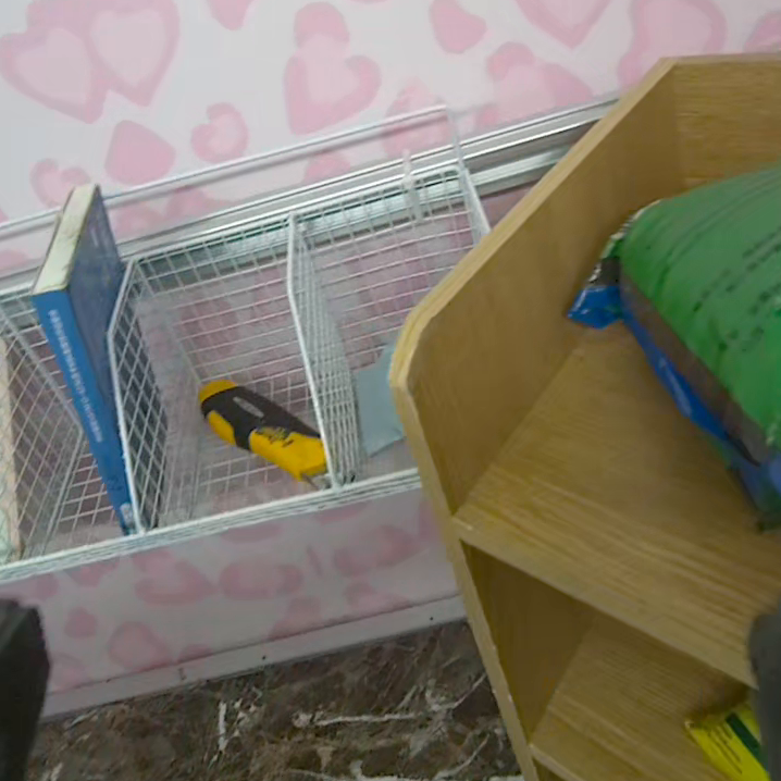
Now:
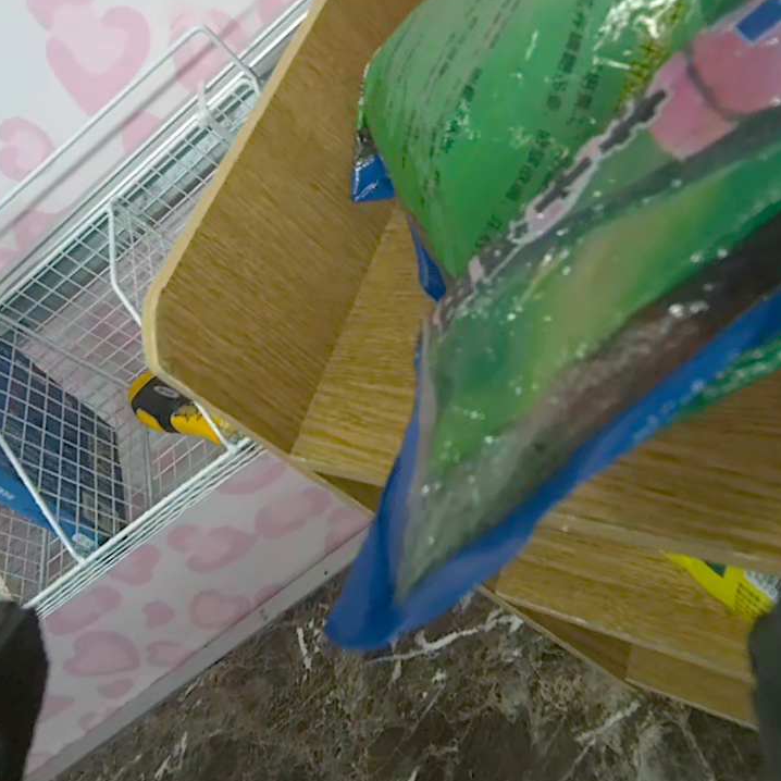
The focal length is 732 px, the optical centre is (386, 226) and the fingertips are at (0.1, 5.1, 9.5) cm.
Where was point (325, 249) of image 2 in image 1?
[532, 346]
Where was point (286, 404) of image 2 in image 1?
[467, 469]
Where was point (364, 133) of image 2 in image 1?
[611, 263]
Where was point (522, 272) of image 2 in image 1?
out of view
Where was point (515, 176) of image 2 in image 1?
out of view
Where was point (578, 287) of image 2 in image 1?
out of view
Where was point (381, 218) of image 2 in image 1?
[573, 341]
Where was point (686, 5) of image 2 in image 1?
out of view
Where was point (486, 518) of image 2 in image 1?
out of view
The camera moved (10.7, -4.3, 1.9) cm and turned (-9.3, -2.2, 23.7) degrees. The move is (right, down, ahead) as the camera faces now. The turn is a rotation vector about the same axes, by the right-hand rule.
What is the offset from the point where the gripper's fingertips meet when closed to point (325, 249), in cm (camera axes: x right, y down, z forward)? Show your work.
In image 1: (532, 346)
Lens distortion: small
With the camera's turn undone = (532, 346) rotated by (9.3, 2.2, -23.7) degrees = (572, 156)
Disparity in x = 572 - 325 = 247 px
Pixels from centre = 572 - 386 = 186 px
Depth = (focal length * move right - pixels from centre * move ahead) / disparity = (732 * 10.7 - 186 * 1.9) / 247 = (7832.4 - 353.4) / 247 = 7479 / 247 = 30.3 cm
Right of the camera = (x - centre x) * depth / focal length = (325 - 386) * 30.3 / 732 = -2.5 cm
Down from the camera = (y - centre y) * depth / focal length = (249 - 226) * 30.3 / 732 = 1.0 cm
From the fingertips = (right, down, depth) - fingertips = (-2.5, 1.0, 30.3) - (0.1, 5.1, 9.5) = (-2.6, -4.1, 20.8) cm
If I closed now, would that point be between the fingertips? no
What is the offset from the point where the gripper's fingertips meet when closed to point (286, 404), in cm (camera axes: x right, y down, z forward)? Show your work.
In image 1: (467, 469)
Lens distortion: small
With the camera's turn undone = (467, 469) rotated by (9.3, 2.2, -23.7) degrees = (556, 291)
Disparity in x = 556 - 286 = 270 px
Pixels from centre = 556 - 386 = 170 px
Depth = (focal length * move right - pixels from centre * move ahead) / disparity = (732 * 10.7 - 170 * 1.9) / 270 = (7832.4 - 323) / 270 = 7509.4 / 270 = 27.8 cm
Right of the camera ≈ -3.8 cm
Down from the camera ≈ 6.3 cm
From the fingertips = (right, down, depth) - fingertips = (-3.8, 6.3, 27.8) - (0.1, 5.1, 9.5) = (-3.9, 1.2, 18.3) cm
If I closed now, would that point be between the fingertips? no
